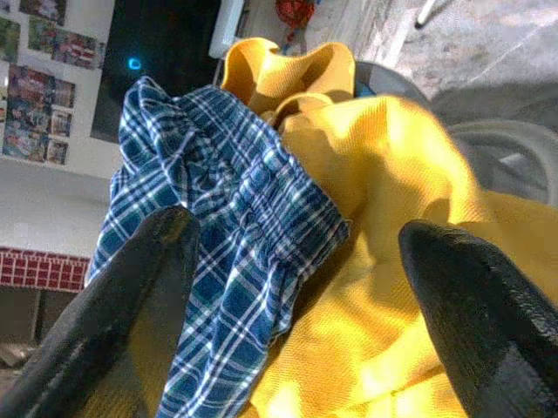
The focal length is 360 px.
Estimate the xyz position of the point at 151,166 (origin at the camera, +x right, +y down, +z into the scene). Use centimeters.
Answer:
(-6.9, -2.3, 18.9)

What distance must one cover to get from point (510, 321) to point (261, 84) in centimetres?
18.8

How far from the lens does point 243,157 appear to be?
18.2 cm

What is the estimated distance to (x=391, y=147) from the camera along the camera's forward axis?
141 millimetres

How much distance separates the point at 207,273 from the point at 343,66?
14.1cm

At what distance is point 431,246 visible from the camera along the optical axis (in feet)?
0.287

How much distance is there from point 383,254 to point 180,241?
0.076 metres

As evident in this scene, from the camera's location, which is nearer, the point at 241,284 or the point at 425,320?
the point at 425,320

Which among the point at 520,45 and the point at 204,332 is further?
the point at 520,45

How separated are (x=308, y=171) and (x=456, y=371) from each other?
0.319 feet

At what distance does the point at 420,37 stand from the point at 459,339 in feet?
3.755

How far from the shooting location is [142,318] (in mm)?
63

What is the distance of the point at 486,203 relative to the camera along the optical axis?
115 mm

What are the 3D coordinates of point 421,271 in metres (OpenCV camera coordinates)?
(0.037, 0.016, 0.092)

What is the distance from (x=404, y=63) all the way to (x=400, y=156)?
3.500 feet

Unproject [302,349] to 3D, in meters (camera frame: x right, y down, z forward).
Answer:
(0.008, 0.050, 0.125)

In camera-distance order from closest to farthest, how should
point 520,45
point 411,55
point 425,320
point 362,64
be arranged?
point 425,320, point 362,64, point 520,45, point 411,55

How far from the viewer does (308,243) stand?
0.140 m

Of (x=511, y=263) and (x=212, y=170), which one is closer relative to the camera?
(x=511, y=263)

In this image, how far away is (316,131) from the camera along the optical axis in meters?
0.160

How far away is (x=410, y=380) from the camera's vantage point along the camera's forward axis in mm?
98

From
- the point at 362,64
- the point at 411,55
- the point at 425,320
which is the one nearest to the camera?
the point at 425,320

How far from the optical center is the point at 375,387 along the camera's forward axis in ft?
0.341
